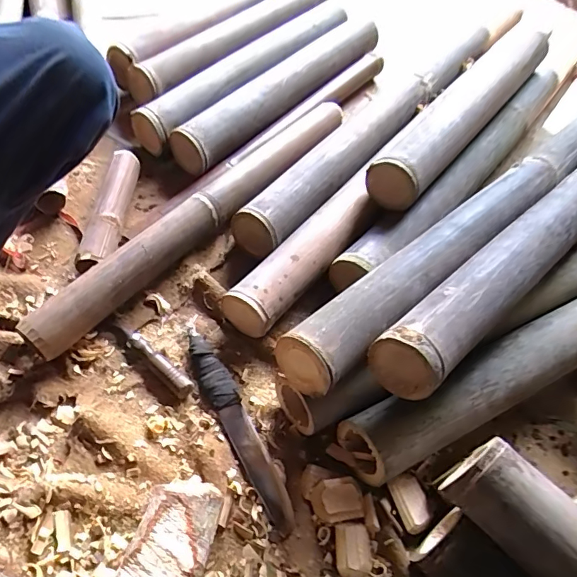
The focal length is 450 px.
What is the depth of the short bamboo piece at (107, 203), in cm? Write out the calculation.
Opposite edges: (125, 149), (85, 270)
Actual size ≈ 19.6 cm
Size in the image = √((125 - 85)² + (270 - 149)²) = 127 px
Depth = focal length · actual size / size in the image = 450 · 19.6 / 127 = 69.4 cm
